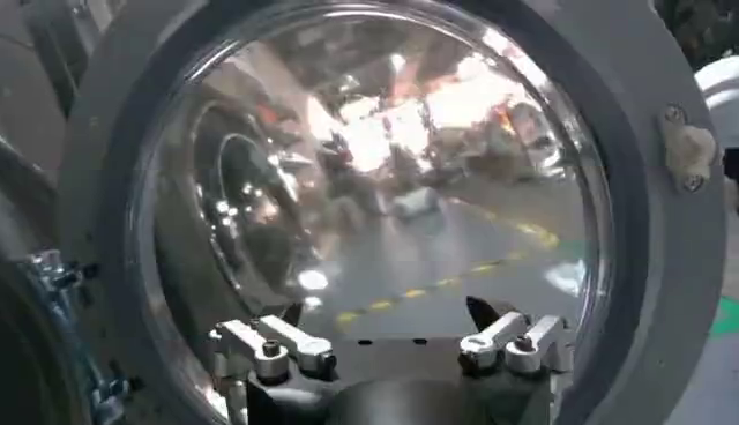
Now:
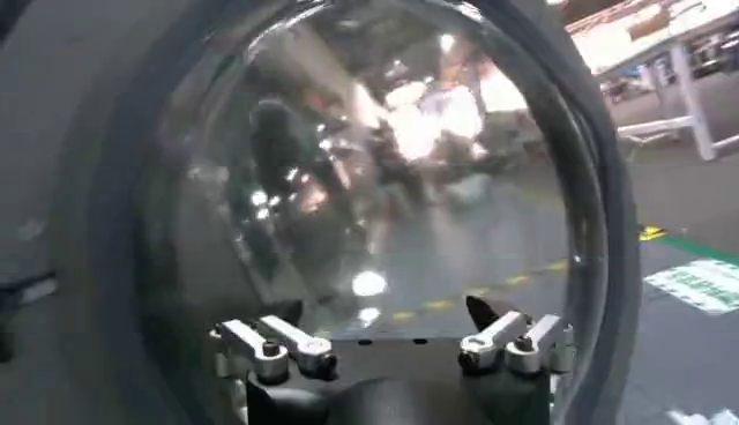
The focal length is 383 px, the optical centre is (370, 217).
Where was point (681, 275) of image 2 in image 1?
[569, 273]
